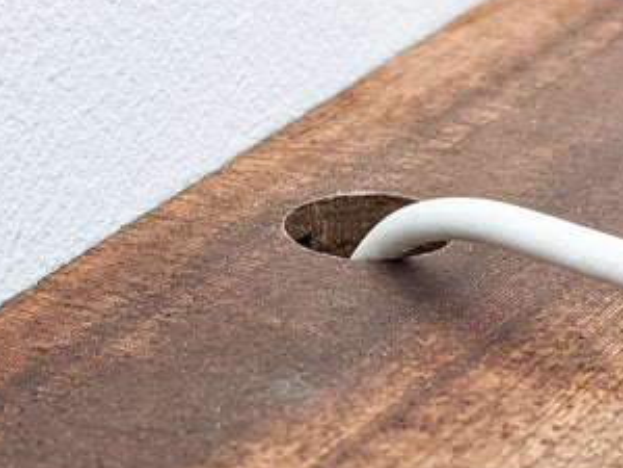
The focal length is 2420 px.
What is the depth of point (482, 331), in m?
0.19
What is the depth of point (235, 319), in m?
0.19
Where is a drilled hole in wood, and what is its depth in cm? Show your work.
Location: (343, 221)
Opposite edges: (281, 227), (441, 244)
Size in pixels = sqrt((441 - 281)^2 + (244 - 227)^2) = 161 px
Actual size: about 1.4 cm
Depth = focal length * actual size / size in pixels = 2420 * 1.4 / 161 = 21.0 cm
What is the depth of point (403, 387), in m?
0.18
